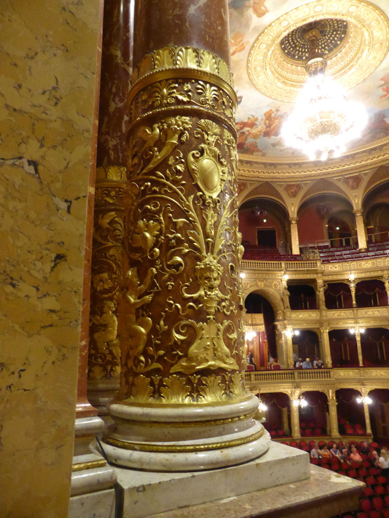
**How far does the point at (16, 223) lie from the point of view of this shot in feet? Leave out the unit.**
6.5

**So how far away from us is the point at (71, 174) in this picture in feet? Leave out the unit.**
6.9

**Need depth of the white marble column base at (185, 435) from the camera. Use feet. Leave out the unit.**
8.3

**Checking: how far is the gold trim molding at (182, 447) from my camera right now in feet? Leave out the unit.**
8.2

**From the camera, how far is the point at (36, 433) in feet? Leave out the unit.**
6.3

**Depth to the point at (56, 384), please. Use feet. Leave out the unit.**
6.5

